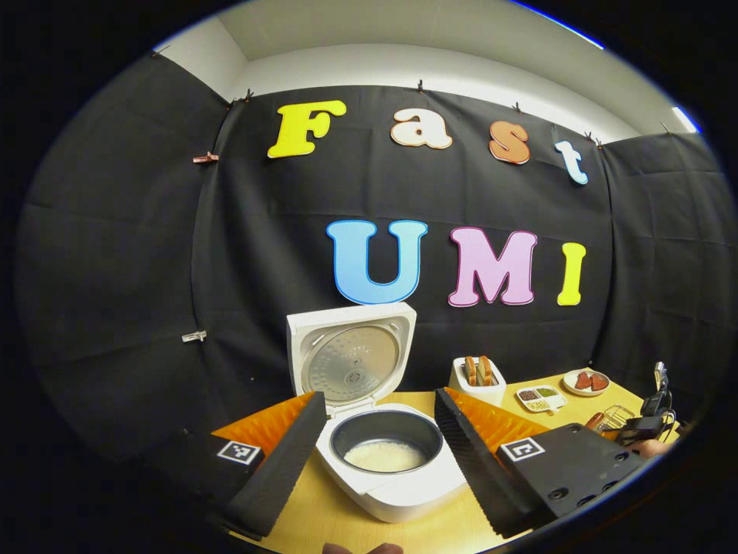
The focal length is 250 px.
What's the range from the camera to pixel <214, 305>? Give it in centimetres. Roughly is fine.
around 75 centimetres
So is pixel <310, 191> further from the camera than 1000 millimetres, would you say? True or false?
false
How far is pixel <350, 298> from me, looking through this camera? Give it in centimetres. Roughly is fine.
around 78 centimetres
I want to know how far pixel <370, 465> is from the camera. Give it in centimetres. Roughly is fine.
around 34 centimetres
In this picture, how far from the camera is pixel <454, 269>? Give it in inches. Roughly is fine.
around 31 inches
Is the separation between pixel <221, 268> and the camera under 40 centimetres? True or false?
false
